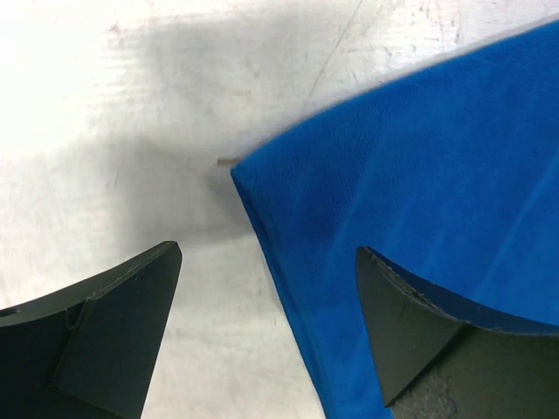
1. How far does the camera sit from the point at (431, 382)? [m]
Around 0.075 m.
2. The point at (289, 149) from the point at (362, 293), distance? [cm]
They're about 7.4 cm apart.
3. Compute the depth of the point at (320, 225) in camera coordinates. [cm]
It's 18.5 cm away.
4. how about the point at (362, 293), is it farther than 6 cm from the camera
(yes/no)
yes
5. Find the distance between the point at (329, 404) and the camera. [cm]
It's 24.2 cm away.
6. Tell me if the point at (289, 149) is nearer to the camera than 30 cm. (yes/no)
yes
